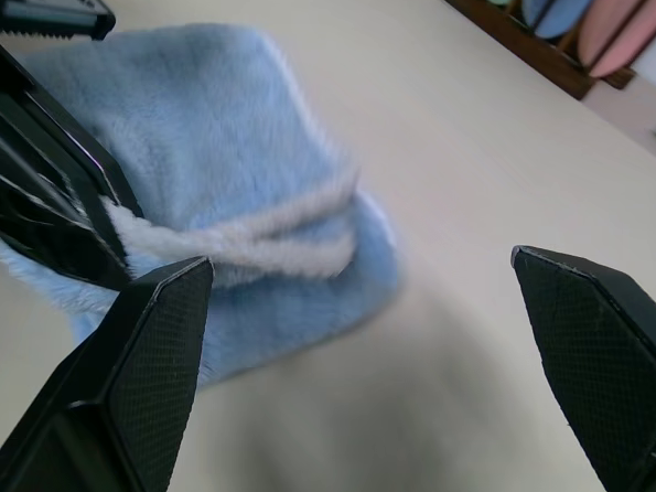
Depth estimate for the spot at pixel (x=365, y=285), please. Use centimetres. Answer: 18.1
what is the distance from camera to the spot at pixel (x=570, y=70) minus the distance to the spot at pixel (x=27, y=216)
Use centimetres. Answer: 32.5
What's the distance to the towel at (x=194, y=121) from the camera position? Use centimetres. Answer: 17.3
Compute the depth of the spot at pixel (x=315, y=341) in camera coordinates. Use centimetres. Answer: 16.0
which is nearer, the spot at pixel (x=567, y=353) or the spot at pixel (x=158, y=85) Answer: spot at pixel (x=567, y=353)
Is the gap between the camera and the spot at pixel (x=293, y=323) smaller than 9 centimetres? Answer yes or no. Answer: No
